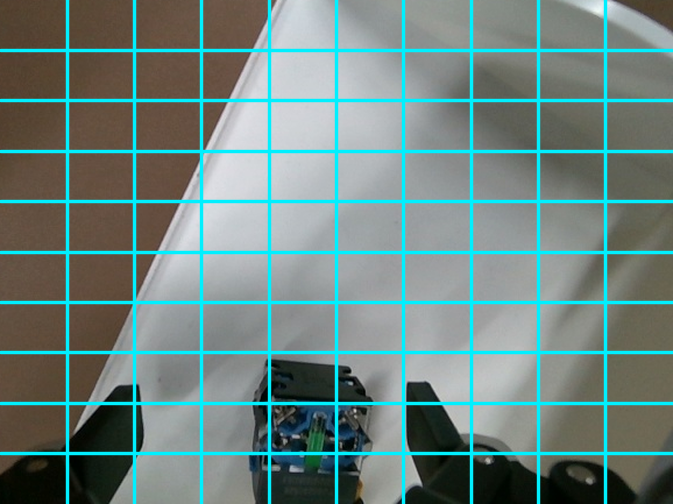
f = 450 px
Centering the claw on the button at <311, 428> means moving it 1.3 cm right and 0.5 cm down.
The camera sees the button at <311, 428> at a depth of 14.8 cm.
